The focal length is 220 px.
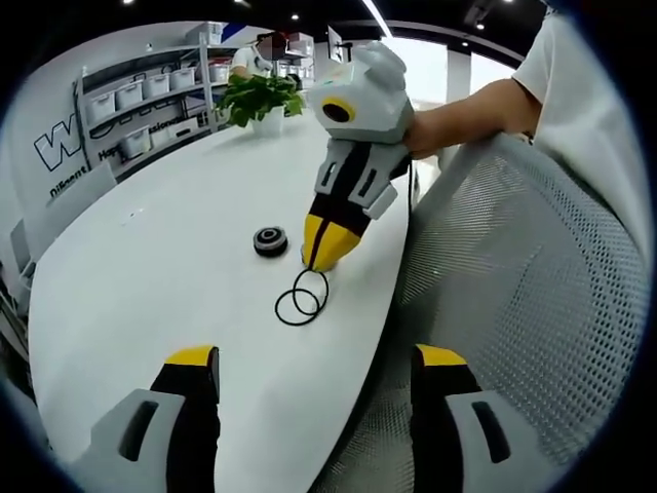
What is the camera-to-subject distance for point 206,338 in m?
0.179

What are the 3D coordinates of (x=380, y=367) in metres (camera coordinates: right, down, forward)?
(0.050, 0.104, 0.172)

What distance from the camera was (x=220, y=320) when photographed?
19.5 centimetres

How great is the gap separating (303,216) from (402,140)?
19.3 cm

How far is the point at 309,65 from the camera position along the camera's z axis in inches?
127.13

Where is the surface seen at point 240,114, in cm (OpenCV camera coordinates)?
(-33.6, -55.0, 70.1)

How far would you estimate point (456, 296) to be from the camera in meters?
0.173

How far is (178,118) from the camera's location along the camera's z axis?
6.354ft

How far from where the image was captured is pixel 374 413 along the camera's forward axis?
13.5 centimetres

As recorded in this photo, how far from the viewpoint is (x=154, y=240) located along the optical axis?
29.6 cm

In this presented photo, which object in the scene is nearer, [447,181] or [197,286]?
[197,286]

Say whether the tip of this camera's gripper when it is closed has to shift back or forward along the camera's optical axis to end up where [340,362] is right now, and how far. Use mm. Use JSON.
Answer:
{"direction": "forward", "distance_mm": 52}

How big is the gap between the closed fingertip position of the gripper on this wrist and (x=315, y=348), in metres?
0.068

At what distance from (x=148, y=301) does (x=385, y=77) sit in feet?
1.117

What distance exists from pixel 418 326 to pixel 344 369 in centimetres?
8.6

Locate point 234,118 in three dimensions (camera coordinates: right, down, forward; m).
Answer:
(-0.366, -0.540, 0.710)

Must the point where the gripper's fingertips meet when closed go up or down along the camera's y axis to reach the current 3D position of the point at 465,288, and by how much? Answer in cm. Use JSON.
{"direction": "up", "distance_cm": 2.5}

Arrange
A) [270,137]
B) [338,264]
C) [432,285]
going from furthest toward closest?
[270,137], [338,264], [432,285]

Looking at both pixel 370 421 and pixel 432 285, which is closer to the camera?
pixel 370 421

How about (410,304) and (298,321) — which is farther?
(410,304)

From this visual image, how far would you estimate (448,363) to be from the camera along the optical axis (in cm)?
7.8

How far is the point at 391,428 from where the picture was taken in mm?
118

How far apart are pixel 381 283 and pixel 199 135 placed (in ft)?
9.545

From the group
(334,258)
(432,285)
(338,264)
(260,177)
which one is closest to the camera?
(334,258)

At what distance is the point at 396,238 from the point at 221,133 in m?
1.267

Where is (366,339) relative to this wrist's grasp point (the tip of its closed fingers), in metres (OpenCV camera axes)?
(0.035, 0.021, 0.067)

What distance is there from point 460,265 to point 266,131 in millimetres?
867
